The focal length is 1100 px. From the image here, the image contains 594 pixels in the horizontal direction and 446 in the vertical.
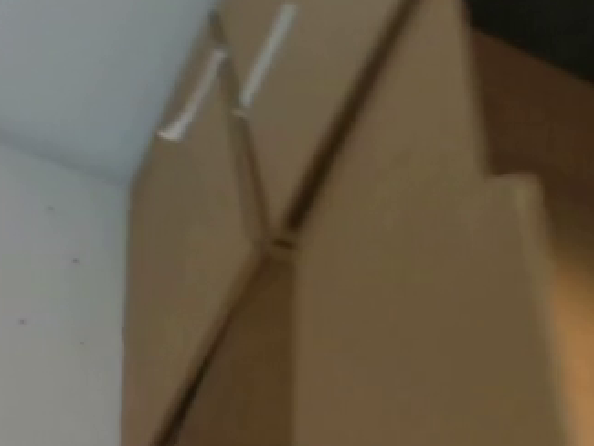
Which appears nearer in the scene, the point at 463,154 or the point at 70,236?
the point at 463,154

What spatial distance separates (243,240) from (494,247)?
18.8 cm

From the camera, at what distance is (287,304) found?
0.433 meters

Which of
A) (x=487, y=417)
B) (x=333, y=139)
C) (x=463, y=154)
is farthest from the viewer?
(x=333, y=139)

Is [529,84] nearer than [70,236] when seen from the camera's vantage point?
Yes

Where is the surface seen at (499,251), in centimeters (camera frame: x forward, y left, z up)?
(26.5, -4.9, -0.7)

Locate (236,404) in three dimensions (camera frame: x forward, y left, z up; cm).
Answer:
(45.1, 2.5, -7.5)

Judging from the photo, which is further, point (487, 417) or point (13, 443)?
point (13, 443)

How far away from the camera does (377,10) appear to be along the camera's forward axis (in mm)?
410

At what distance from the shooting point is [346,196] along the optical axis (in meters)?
0.384

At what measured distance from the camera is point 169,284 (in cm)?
53.8

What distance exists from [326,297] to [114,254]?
1.110 feet

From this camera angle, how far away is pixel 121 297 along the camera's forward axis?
2.103ft

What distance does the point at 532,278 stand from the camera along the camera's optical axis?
250 mm

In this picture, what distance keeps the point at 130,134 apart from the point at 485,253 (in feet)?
1.763

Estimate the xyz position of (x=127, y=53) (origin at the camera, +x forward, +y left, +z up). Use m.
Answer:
(0.753, 0.114, 0.113)

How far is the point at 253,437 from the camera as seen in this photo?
1.510 feet

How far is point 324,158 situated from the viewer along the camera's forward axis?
0.414 m

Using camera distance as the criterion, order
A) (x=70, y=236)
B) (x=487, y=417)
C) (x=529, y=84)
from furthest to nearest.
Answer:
1. (x=70, y=236)
2. (x=529, y=84)
3. (x=487, y=417)

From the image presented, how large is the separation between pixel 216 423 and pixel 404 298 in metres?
0.171

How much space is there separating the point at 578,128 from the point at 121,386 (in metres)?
0.260

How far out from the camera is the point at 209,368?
443mm

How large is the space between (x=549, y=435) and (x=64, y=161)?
1.992 feet
